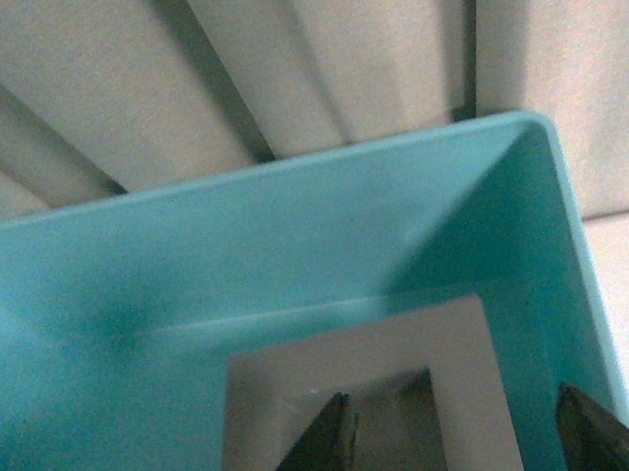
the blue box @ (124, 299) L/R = left
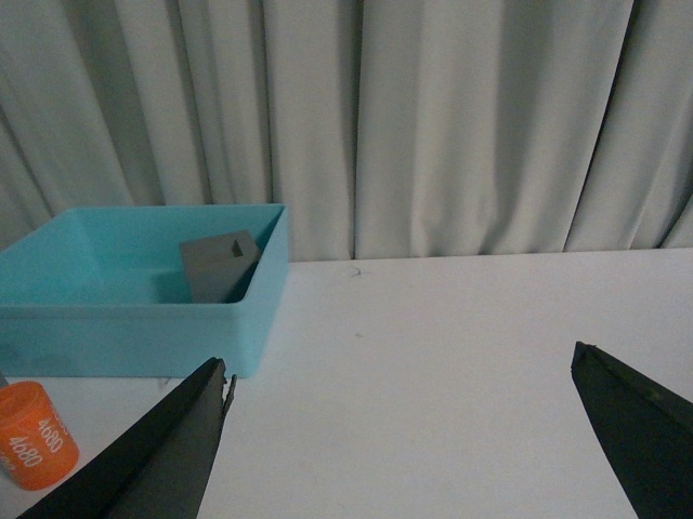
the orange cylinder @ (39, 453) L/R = left
